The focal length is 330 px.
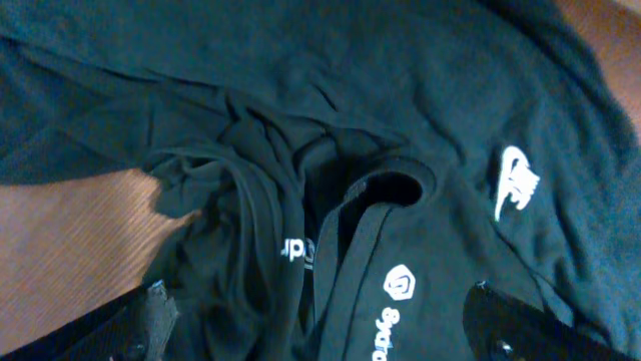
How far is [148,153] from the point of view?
191mm

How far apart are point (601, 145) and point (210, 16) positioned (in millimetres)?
281

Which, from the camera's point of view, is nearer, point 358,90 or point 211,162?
point 211,162

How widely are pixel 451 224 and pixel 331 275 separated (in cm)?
7.6

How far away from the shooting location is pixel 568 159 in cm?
21.1

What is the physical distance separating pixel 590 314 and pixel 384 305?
0.114m

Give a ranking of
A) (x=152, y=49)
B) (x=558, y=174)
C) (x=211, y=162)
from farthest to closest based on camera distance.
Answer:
(x=152, y=49) > (x=558, y=174) > (x=211, y=162)

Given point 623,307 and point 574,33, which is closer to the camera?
point 623,307

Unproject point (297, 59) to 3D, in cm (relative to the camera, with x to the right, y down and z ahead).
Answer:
(-1.4, -8.3, 22.5)

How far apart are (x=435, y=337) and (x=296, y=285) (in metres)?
0.086

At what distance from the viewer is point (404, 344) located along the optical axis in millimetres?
188

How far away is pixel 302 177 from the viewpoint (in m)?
0.199

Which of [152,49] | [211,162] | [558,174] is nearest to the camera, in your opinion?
[211,162]

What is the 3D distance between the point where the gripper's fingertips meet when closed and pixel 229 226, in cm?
10.2

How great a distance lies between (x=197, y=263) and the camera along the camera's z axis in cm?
18.7

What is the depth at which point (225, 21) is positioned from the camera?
0.760ft

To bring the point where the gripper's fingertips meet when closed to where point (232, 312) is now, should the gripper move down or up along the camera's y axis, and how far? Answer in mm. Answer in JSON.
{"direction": "down", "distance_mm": 41}

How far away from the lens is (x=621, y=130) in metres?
0.212

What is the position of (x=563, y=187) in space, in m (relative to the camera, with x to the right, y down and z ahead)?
(0.156, 0.005, 0.205)

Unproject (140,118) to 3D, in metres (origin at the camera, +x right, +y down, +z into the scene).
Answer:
(-0.119, -0.041, 0.217)

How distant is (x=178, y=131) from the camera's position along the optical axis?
204 mm

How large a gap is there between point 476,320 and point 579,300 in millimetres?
142

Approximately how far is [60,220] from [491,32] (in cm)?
33.3

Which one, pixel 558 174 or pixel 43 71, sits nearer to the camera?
pixel 558 174

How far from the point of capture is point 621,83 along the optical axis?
0.221 m

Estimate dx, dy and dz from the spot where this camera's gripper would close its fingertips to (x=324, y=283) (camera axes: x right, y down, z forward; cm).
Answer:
(0.4, 2.6, 9.5)

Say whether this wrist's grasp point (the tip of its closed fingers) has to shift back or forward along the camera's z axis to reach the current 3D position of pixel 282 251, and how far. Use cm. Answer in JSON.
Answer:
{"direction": "forward", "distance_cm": 9.1}
